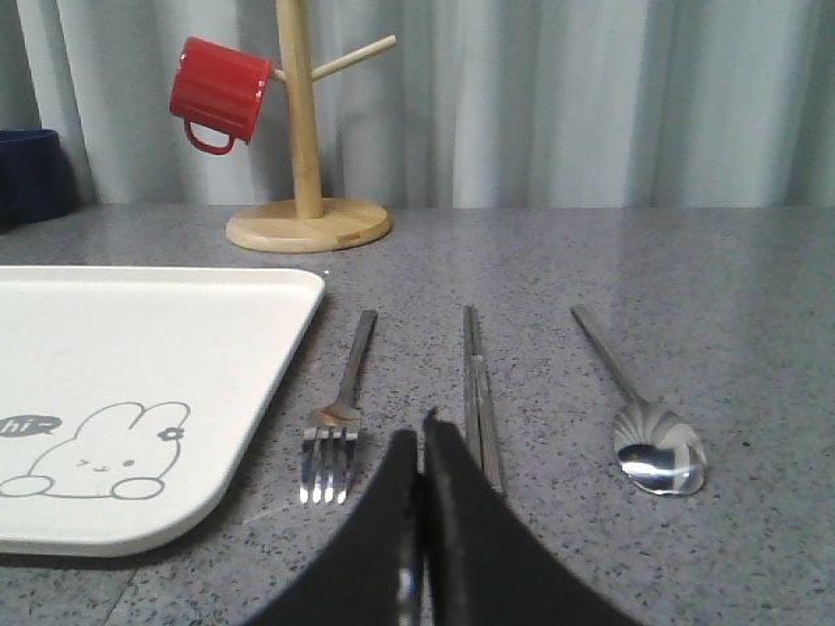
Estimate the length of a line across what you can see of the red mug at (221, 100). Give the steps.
True size ≈ 6.8 cm
Endpoints: (172, 86), (259, 111)
Size in the image = sqrt((259 - 172)^2 + (111 - 86)^2) = 91 px
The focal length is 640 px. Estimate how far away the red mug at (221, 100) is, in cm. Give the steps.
Depth = focal length * true size / size in the image = 640 * 6.8 / 91 = 47.8 cm
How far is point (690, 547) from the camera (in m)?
0.230
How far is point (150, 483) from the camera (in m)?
0.263
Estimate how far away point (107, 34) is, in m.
0.638
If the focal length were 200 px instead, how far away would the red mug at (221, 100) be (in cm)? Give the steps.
Depth = focal length * true size / size in the image = 200 * 6.8 / 91 = 14.9 cm
